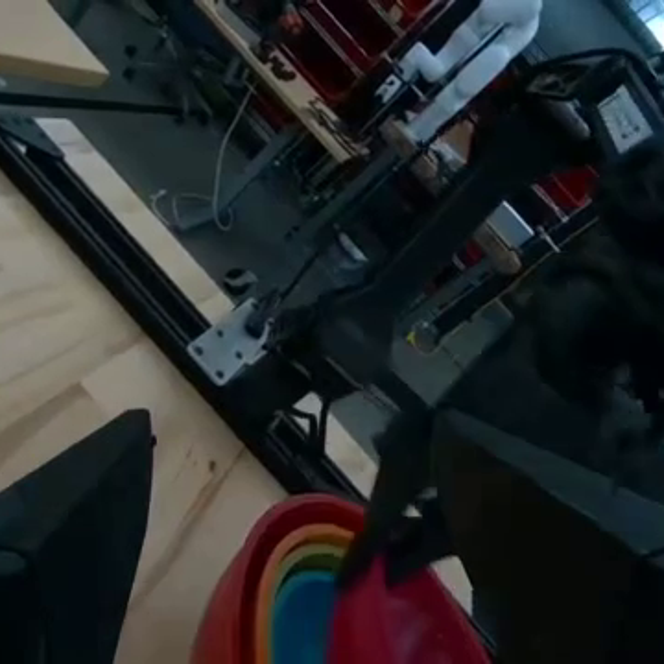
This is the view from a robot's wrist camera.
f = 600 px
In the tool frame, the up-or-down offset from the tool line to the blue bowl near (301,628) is 24.1 centimeters down.
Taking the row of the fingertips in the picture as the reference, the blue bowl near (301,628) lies below it.
